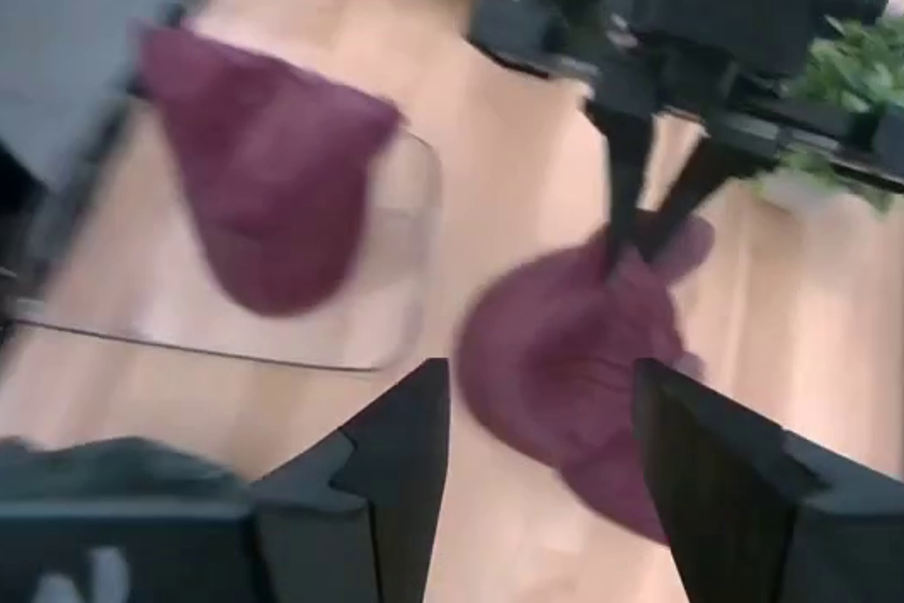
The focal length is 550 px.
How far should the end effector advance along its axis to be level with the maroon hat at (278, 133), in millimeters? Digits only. 268
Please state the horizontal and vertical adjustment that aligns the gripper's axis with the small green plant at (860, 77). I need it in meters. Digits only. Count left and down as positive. (-0.250, -0.063)
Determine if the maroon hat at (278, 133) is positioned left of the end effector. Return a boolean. True
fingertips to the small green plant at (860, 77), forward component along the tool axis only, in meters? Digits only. 0.304
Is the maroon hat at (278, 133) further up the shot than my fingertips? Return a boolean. True
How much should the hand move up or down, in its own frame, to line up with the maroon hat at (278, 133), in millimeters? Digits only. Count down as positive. -28
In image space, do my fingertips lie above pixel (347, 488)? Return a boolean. True
